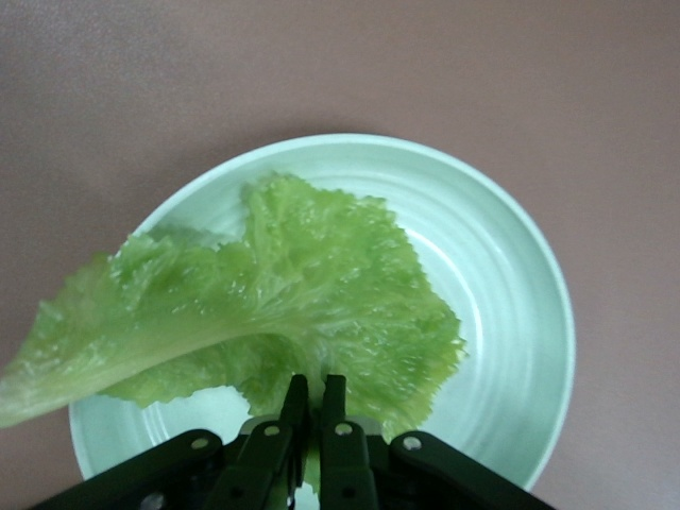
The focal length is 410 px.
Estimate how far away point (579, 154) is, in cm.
19.4
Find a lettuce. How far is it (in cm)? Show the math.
Pixel: (322, 291)
Endpoints: (54, 299), (448, 307)
Apparent span = √((448 − 54)² + (307 − 299)²) = 394 px
True span ≈ 14.1 cm
Distance from the camera = focal length × true span / apparent span = 410 × 14.1 / 394 = 14.7 cm
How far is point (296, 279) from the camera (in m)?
0.15
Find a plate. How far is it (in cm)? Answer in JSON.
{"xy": [487, 259], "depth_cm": 17.8}
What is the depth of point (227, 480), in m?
0.09
